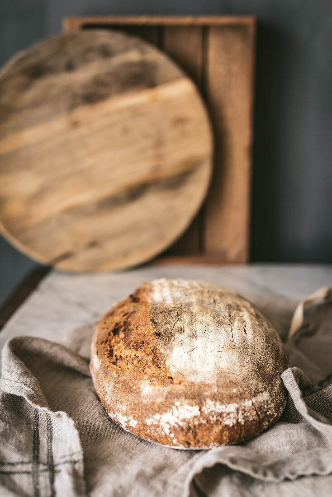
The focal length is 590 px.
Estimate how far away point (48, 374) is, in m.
0.730
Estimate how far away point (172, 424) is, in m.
0.612
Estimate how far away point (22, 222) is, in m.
1.039
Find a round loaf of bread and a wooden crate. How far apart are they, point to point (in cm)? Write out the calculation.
Round loaf of bread: pixel (188, 365), depth ~ 63.3 cm
Wooden crate: pixel (228, 117), depth ~ 107.0 cm
Gap across the image ~ 37.7 cm
Depth gap = 107.0 - 63.3 = 43.7 cm
Straight-line distance = sqrt(gap across the image**2 + depth gap**2) = sqrt(37.7**2 + 43.7**2) = 57.7 cm
